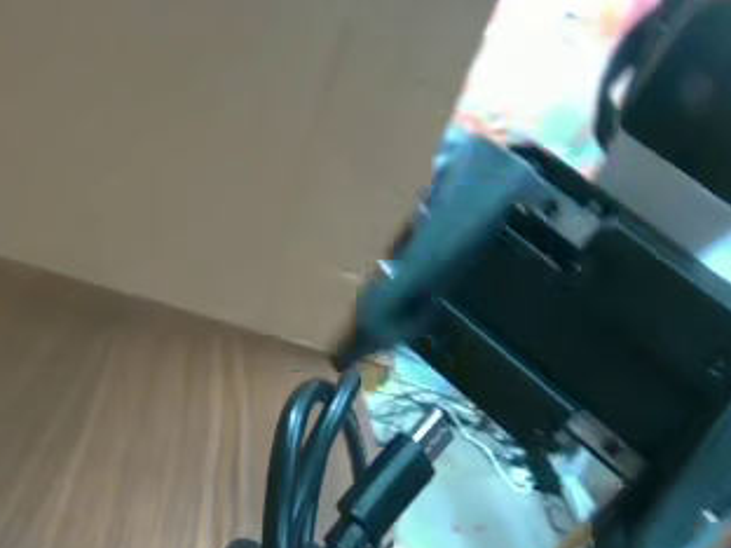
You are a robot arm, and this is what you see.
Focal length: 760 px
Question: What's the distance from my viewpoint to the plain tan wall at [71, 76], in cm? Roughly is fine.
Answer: 76 cm.

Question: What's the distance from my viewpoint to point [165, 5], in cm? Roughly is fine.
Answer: 75 cm.

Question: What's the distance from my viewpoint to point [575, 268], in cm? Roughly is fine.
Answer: 21 cm.

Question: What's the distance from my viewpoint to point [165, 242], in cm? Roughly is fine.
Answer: 84 cm.

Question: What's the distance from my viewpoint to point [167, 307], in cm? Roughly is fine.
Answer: 87 cm.

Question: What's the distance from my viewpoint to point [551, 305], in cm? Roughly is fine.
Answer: 21 cm.

